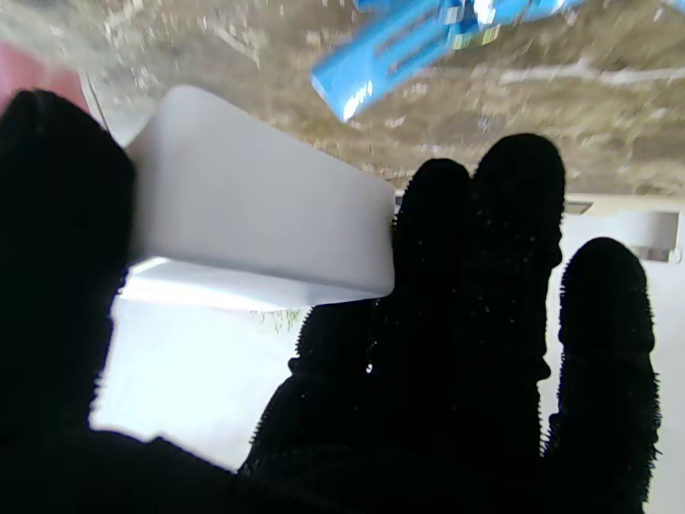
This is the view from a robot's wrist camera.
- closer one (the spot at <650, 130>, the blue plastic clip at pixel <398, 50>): the blue plastic clip at pixel <398, 50>
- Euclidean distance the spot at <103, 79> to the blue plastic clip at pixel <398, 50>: 42.4 cm
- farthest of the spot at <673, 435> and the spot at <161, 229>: the spot at <673, 435>
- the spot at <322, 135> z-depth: 48.2 cm
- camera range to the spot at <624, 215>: 51.7 cm
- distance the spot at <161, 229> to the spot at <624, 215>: 62.0 cm
